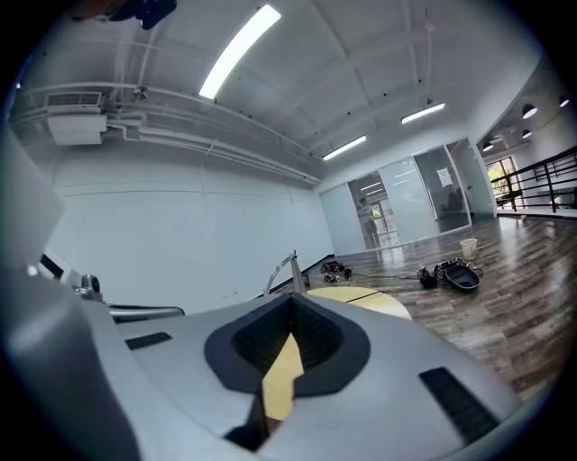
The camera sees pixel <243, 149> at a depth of 237cm.
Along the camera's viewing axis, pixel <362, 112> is 271cm out.
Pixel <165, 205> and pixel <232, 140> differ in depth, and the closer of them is pixel <165, 205>.
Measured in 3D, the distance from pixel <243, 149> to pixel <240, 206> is 115cm.
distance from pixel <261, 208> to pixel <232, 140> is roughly 180cm
